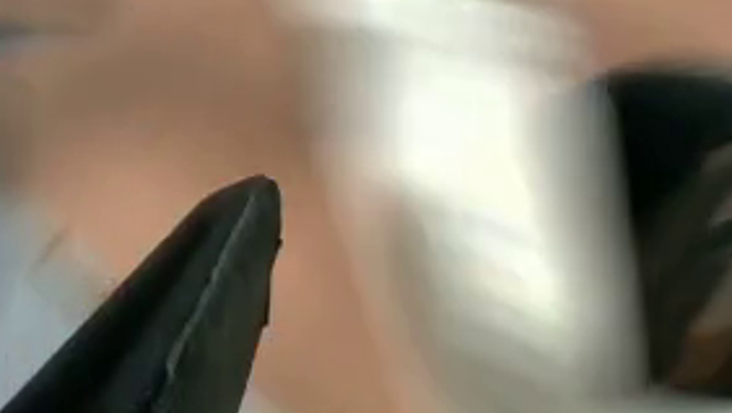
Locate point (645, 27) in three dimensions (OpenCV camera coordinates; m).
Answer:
(0.222, -0.145, 0.659)

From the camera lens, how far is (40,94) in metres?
0.755

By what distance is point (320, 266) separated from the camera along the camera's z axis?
21.99 inches

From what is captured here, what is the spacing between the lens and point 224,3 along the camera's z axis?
795 millimetres

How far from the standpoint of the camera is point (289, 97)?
0.683 meters

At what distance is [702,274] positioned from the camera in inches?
10.36

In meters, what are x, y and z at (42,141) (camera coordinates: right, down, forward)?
(-0.240, -0.049, 0.712)

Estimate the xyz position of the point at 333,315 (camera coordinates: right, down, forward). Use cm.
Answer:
(-1.8, 6.6, 53.0)

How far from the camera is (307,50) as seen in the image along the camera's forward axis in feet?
2.360

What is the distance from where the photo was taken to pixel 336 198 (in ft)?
1.955

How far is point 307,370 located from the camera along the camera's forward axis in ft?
1.666

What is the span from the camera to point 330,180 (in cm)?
60.8
